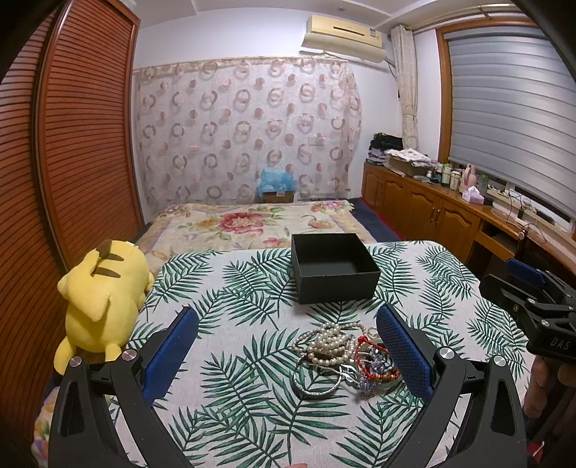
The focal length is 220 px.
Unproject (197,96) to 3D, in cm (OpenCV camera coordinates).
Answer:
(-84.1, -139.5, 160.3)

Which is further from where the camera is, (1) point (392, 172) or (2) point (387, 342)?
(1) point (392, 172)

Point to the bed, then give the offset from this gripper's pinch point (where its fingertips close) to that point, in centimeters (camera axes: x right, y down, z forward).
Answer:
(252, 223), offset (-20.3, -16.1, 114.9)

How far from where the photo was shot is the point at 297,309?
32.6cm

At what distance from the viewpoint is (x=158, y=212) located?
2042 mm

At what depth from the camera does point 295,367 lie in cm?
24.0

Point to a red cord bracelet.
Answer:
(374,364)

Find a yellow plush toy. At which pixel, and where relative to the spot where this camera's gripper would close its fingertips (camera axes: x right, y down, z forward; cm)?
[103,302], offset (-44.9, 10.6, 25.7)

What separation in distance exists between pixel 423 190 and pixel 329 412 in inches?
68.11

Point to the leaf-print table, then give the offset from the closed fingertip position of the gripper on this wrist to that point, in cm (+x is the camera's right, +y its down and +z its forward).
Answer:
(234, 414), offset (-5.6, 14.6, 5.1)

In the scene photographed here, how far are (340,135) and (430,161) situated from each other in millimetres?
941

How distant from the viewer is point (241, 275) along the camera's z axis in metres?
0.395

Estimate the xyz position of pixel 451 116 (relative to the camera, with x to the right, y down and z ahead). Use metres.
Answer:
(1.502, -1.182, 1.348)

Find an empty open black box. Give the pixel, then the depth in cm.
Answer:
(333,266), 42.1 cm

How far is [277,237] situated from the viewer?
1137 mm

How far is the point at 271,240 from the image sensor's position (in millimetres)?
1091

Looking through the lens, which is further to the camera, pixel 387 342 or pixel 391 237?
pixel 391 237

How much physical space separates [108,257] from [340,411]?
698 millimetres

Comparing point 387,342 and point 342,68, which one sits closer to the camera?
point 387,342

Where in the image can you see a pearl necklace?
(329, 342)

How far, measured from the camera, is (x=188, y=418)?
0.168 meters

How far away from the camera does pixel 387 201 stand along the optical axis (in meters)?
1.939

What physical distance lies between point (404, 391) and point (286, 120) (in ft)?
7.261
